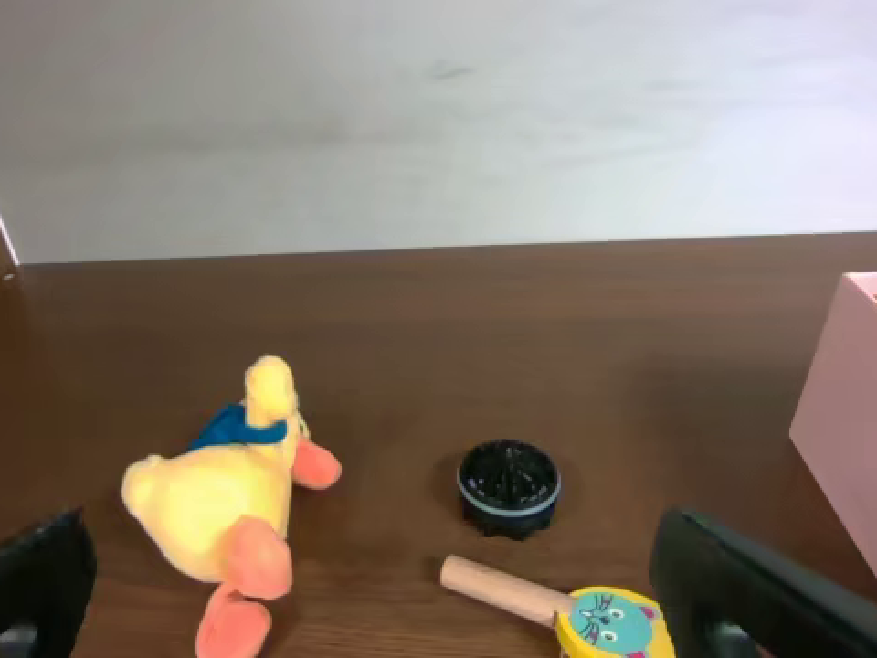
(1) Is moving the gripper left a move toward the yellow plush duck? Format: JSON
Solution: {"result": true}
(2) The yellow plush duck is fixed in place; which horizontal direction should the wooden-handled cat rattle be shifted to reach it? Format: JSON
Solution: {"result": "left"}
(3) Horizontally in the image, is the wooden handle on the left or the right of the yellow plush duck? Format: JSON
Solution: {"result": "right"}
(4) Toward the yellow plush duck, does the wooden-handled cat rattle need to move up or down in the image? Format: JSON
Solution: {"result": "up"}
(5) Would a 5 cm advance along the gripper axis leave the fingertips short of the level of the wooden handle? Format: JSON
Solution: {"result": true}
